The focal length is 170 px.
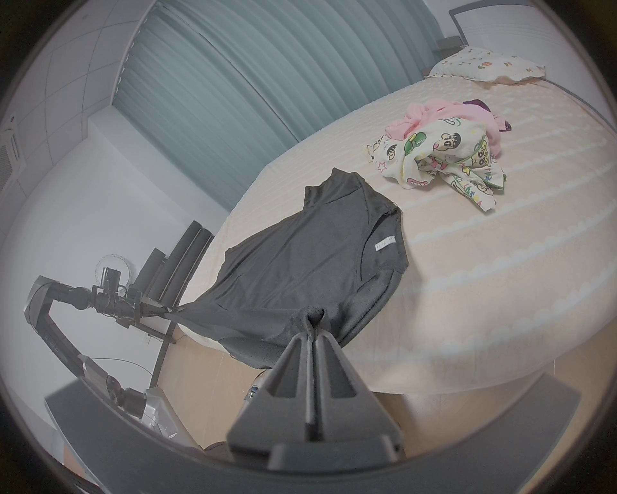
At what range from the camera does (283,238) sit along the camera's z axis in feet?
1.416

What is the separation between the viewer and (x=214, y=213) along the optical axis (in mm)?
2433

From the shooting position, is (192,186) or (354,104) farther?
(192,186)

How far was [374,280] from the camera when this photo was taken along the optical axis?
0.661 feet

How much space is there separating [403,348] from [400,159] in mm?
286

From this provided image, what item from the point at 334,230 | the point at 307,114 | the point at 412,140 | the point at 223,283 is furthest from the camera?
the point at 307,114

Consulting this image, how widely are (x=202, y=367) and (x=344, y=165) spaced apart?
1.637 m

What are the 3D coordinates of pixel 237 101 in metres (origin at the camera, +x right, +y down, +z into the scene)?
(-0.698, -1.437, 1.245)

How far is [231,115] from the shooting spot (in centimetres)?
137.0

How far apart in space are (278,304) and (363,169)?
1.301 ft

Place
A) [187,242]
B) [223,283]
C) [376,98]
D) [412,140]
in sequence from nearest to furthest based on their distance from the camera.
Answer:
[412,140], [223,283], [376,98], [187,242]

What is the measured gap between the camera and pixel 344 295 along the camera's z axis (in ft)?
0.748

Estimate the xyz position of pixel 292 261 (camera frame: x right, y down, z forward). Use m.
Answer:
(-0.034, 0.032, 0.352)

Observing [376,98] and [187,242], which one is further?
[187,242]

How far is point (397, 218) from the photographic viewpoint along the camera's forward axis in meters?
0.257

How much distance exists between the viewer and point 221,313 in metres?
0.355

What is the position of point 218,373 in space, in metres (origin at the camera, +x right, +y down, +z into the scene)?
(-0.613, 0.863, 0.883)

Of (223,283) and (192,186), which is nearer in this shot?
(223,283)

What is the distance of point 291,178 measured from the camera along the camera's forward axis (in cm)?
72.3

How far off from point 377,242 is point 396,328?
5.21 inches

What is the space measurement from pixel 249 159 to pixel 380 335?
2.143m

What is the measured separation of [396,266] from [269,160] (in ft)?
6.392

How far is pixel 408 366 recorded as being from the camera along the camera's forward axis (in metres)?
0.140
